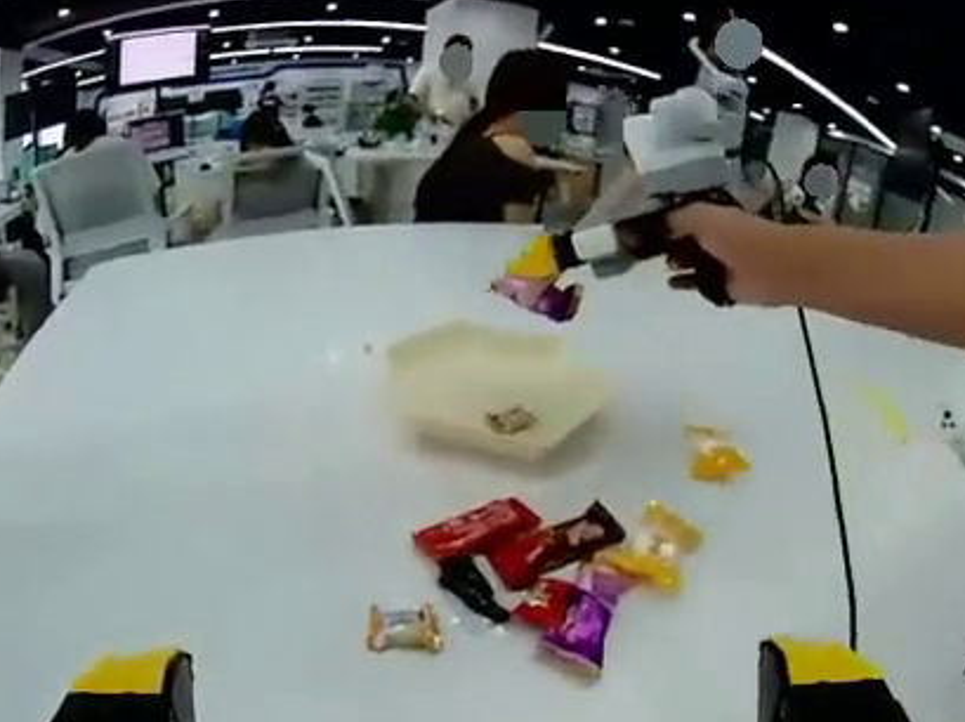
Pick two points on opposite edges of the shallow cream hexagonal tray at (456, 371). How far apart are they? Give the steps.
Physical size ≈ 19.9 cm
Edges: (391, 373), (600, 408)
Size in pixels = √((600 − 391)² + (408 − 373)²) = 212 px
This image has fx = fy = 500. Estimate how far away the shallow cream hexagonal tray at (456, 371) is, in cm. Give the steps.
Distance from the camera = focal length × physical size / size in pixels = 500 × 19.9 / 212 = 46.9 cm
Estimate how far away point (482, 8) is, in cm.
417.3
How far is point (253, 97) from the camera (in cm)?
482.4
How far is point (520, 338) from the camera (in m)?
0.535
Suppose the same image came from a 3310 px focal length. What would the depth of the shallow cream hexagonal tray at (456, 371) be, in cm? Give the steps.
Distance from the camera = focal length × physical size / size in pixels = 3310 × 19.9 / 212 = 310.7 cm
